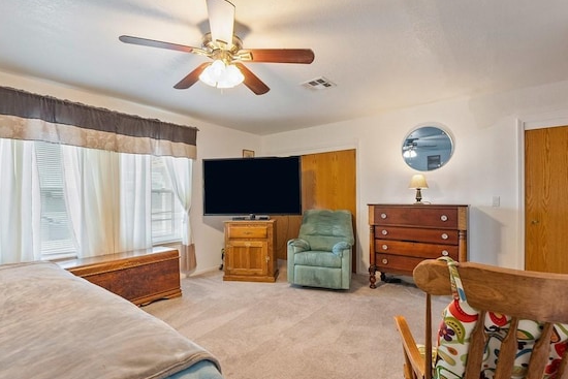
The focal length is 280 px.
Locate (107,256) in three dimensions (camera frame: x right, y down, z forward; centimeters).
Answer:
(-185, 71, 289)

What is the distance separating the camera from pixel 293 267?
354 centimetres

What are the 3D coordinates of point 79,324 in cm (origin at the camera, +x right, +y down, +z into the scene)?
(-73, 48, 97)

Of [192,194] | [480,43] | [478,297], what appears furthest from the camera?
[192,194]

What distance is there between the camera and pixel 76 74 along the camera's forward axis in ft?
8.43

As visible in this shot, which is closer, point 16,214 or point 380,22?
point 380,22

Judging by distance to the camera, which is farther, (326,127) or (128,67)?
(326,127)

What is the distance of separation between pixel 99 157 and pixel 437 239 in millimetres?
3803

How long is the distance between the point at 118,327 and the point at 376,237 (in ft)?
10.3

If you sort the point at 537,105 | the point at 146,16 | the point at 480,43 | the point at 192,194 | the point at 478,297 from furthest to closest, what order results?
the point at 192,194, the point at 537,105, the point at 480,43, the point at 146,16, the point at 478,297

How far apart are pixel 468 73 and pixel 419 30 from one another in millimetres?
1096

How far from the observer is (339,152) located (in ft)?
14.7

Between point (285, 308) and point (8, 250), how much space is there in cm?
259

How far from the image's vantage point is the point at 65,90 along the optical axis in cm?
283

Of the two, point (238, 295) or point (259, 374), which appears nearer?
point (259, 374)

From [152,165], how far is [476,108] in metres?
3.99

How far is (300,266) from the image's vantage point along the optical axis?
3.50 metres

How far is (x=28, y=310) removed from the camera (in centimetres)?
112

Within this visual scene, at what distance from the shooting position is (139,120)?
336 cm

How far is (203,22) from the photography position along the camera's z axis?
1.88m

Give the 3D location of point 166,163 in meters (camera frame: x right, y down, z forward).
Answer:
(-1.56, -0.34, 3.70)

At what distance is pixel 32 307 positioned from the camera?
1155 mm

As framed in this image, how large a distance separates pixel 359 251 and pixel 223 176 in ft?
7.51
